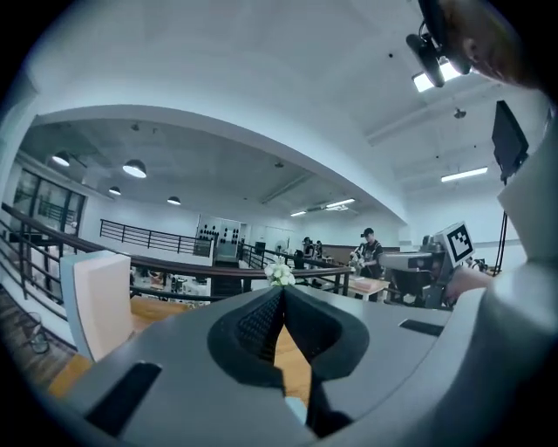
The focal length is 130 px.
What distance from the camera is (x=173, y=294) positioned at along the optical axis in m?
0.690

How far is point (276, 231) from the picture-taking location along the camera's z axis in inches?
213.71

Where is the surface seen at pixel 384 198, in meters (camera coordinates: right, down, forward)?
(2.065, -0.469, 2.201)

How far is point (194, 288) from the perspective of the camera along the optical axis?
3657 millimetres

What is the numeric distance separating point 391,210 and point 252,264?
4.561m

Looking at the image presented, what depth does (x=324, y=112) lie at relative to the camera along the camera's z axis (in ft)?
5.230

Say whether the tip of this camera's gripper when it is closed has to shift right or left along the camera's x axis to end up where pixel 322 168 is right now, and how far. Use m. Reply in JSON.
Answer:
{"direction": "right", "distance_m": 0.482}

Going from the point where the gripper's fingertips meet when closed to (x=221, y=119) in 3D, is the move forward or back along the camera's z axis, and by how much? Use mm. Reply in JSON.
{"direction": "forward", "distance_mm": 759}

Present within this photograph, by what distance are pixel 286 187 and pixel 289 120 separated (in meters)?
3.401

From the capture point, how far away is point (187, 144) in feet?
8.760

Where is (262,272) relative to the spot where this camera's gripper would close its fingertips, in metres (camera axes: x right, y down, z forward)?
(-0.142, 0.347, 0.890)

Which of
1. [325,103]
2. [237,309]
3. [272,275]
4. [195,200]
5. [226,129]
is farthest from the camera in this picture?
[195,200]

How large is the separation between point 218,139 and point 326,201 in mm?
4445

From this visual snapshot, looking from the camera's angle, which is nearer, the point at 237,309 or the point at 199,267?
the point at 237,309

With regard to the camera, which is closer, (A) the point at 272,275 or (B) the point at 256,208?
(A) the point at 272,275

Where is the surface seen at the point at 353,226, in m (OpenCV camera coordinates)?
(2.923, 0.171, 4.841)

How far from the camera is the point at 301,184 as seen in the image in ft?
14.526

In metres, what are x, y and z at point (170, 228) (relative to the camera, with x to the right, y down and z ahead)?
(-4.549, 0.253, 4.575)

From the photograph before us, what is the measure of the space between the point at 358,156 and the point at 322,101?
1076mm

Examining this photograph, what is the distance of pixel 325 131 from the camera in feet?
5.009

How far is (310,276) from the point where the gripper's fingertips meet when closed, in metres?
1.230

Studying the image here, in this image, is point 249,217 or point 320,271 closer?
point 320,271

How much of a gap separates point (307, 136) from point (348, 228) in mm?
4548

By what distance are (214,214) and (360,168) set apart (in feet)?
17.034

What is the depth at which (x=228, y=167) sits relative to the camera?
3.738 metres

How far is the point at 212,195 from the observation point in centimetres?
508.1

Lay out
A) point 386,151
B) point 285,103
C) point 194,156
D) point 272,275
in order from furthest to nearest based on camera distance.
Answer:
point 194,156
point 386,151
point 285,103
point 272,275
